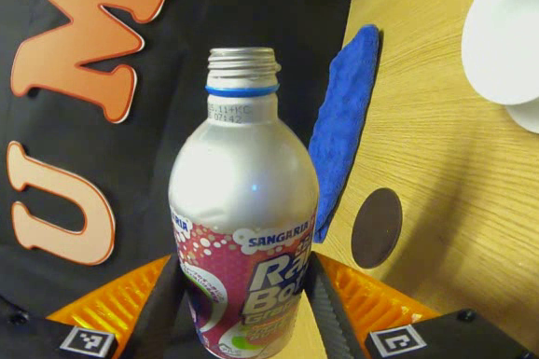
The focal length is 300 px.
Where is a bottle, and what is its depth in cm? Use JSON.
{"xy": [243, 191], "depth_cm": 9.6}
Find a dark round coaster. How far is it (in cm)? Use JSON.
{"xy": [380, 214], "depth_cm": 27.5}
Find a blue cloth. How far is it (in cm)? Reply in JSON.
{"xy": [355, 63], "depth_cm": 42.5}
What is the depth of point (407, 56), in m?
0.311
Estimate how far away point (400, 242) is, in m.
0.221
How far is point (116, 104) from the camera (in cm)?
55.7
